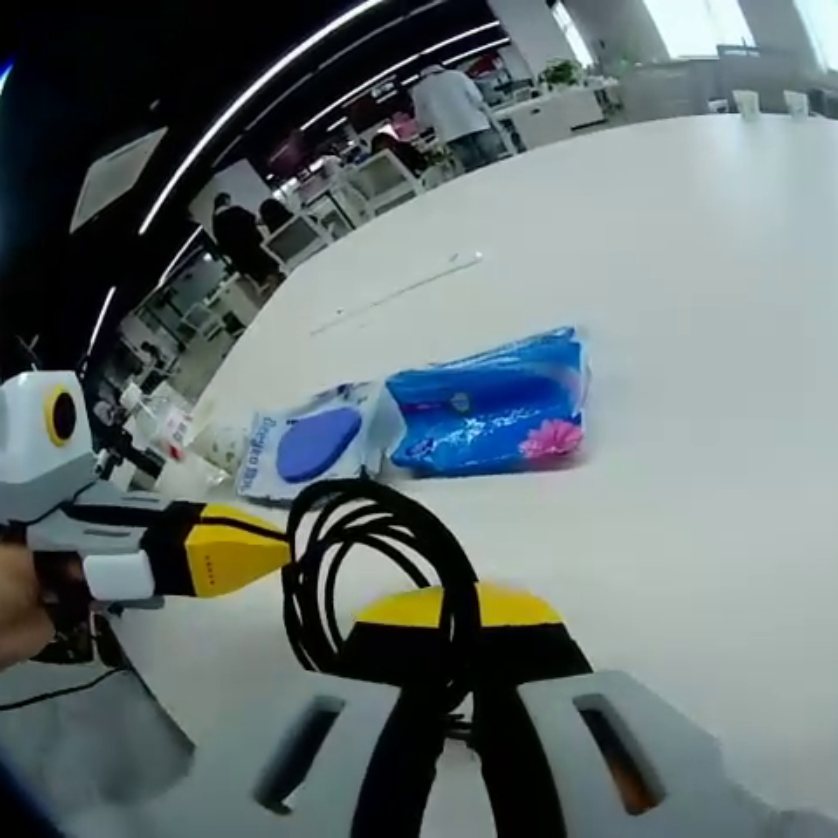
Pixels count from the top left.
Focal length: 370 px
Starting your eye at the blue lid in the image and moving it to the blue tissue pack, does your gaze move right or left?
=> right
Cutting the photo along a vertical line between the blue lid and the blue tissue pack, which half, right or left, would the blue tissue pack end up in?
=> right
